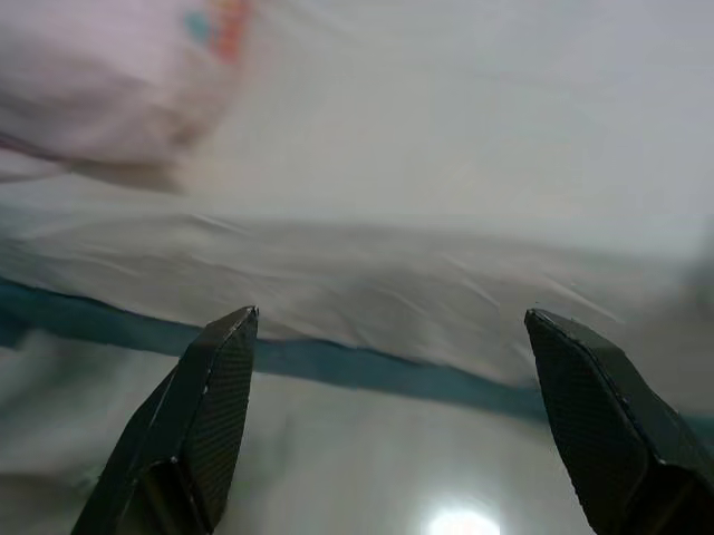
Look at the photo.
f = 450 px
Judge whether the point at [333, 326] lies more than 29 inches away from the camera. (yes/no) No
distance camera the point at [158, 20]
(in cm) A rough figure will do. I'd say 33 centimetres.
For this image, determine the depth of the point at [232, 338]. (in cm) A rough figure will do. Roughly 9 centimetres from the viewpoint.
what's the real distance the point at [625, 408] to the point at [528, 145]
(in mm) Around 353 millimetres.
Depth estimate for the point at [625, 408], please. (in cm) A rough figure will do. Roughly 7 centimetres from the viewpoint.
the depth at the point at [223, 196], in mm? About 378 millimetres.
